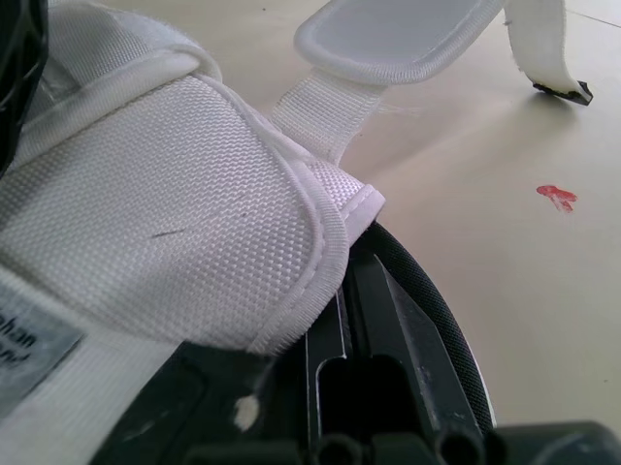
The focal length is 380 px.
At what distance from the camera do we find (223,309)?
6.4cm

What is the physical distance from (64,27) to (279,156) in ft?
0.185

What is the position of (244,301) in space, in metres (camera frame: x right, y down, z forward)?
(-0.012, 0.011, 0.064)

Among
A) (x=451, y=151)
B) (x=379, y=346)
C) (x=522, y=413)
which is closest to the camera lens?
(x=379, y=346)

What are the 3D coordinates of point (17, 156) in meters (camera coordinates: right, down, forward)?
(-0.058, -0.015, 0.073)

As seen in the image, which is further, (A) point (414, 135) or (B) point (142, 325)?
(A) point (414, 135)

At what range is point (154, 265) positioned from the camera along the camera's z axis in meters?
0.067

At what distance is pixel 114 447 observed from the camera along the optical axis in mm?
60

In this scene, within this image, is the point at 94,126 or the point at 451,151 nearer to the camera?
the point at 94,126

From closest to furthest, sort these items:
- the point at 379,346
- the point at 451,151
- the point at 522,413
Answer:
the point at 379,346 < the point at 522,413 < the point at 451,151

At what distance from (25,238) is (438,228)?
0.333 feet

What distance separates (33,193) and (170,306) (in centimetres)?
3.7

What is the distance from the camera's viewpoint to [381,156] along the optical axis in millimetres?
129

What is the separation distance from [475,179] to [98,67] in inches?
4.50

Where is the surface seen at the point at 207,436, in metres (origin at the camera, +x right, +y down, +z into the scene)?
(-0.017, 0.033, 0.062)

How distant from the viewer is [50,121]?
2.93 inches

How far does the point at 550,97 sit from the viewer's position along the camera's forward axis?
6.14 inches

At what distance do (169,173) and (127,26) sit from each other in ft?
0.134

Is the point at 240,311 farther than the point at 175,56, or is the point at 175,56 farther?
the point at 175,56

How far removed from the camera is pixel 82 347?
6.5 cm

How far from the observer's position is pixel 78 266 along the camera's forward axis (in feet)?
0.219

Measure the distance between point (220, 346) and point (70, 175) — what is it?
0.152ft

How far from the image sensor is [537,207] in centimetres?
12.1
